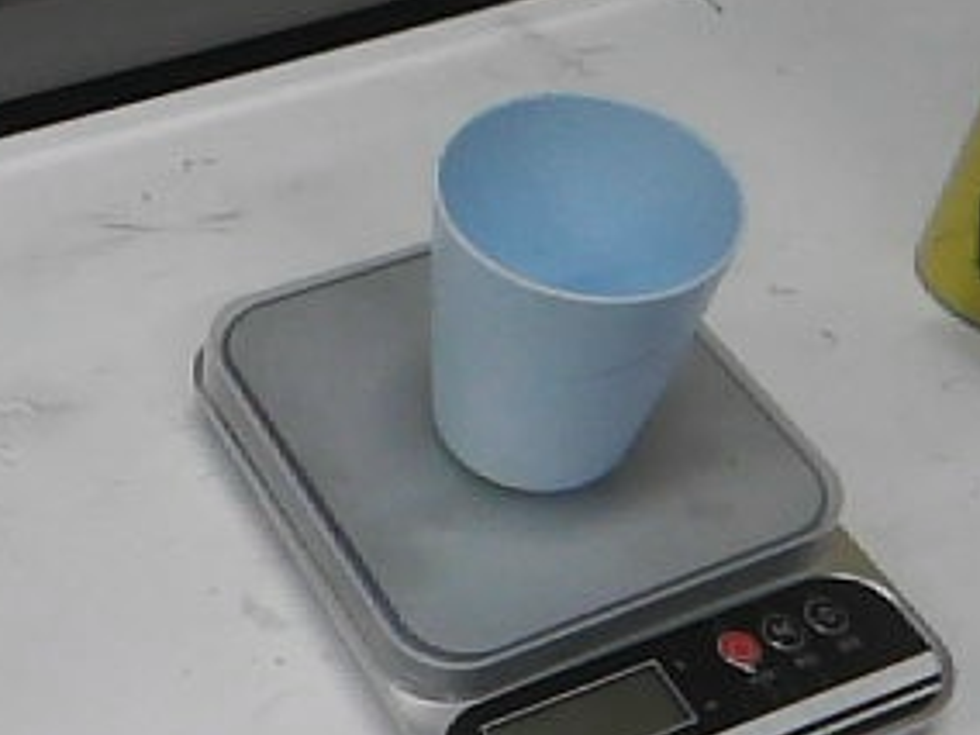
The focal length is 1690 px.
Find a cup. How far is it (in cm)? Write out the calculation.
Location: (581, 212)
Edge pixels: (586, 98), (586, 484)
Span in the image = 484 - 98 = 386 px
True span: about 9.9 cm
Distance from the camera = focal length * true span / span in the image = 1690 * 9.9 / 386 = 43.3 cm
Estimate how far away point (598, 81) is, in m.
0.64
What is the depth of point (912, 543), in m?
0.51
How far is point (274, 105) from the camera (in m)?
0.62
